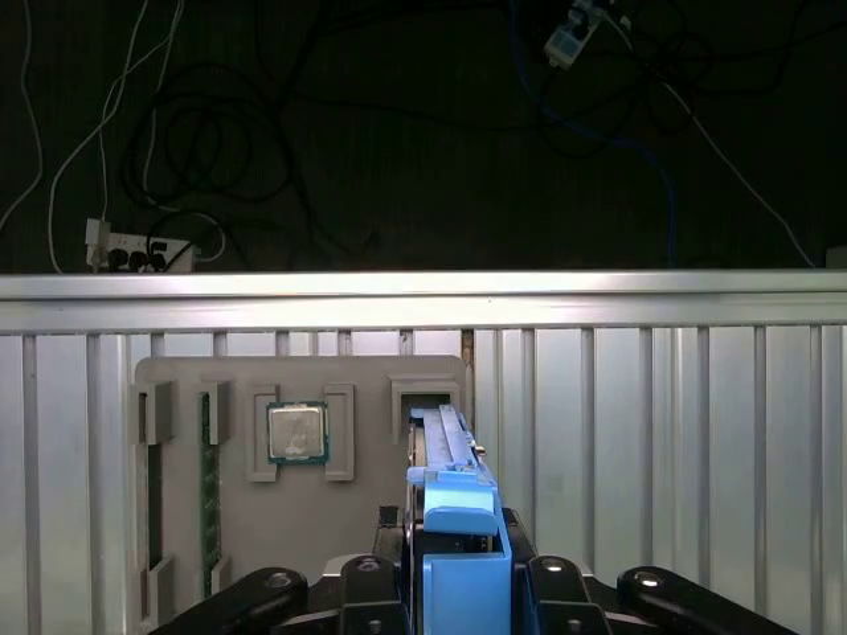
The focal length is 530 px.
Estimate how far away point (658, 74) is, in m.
1.181
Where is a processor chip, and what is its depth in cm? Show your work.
Location: (297, 433)
Edges: (296, 403), (298, 464)
Size in pixels = sqrt((298 - 296)^2 + (464 - 403)^2) = 61 px
Real size: about 3.7 cm
Depth = focal length * real size / size in pixels = 530 * 3.7 / 61 = 32.1 cm
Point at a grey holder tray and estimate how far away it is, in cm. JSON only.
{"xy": [185, 377], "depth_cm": 32.4}
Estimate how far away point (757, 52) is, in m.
1.193
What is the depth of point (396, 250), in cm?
116.6
